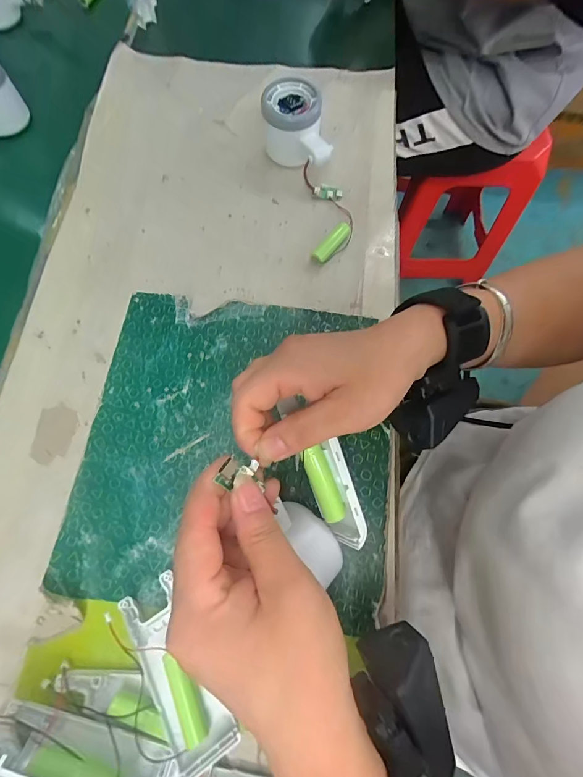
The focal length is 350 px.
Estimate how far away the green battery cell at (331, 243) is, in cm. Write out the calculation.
Opposite edges: (350, 225), (315, 262)
Real span ≈ 5.0 cm
Span in the image = √((350 − 315)² + (262 − 225)²) = 51 px
Depth = focal length × real span ÷ span in the image = 350 × 5.0 ÷ 51 = 34.3 cm
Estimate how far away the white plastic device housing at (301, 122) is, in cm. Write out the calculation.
Opposite edges: (294, 77), (294, 168)
Real span ≈ 9.2 cm
Span in the image = 168 − 77 = 91 px
Depth = focal length × real span ÷ span in the image = 350 × 9.2 ÷ 91 = 35.4 cm
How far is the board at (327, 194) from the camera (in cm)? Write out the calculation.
Opposite edges: (313, 190), (342, 196)
Real span ≈ 3.1 cm
Span in the image = √((342 − 313)² + (196 − 190)²) = 30 px
Depth = focal length × real span ÷ span in the image = 350 × 3.1 ÷ 30 = 36.2 cm
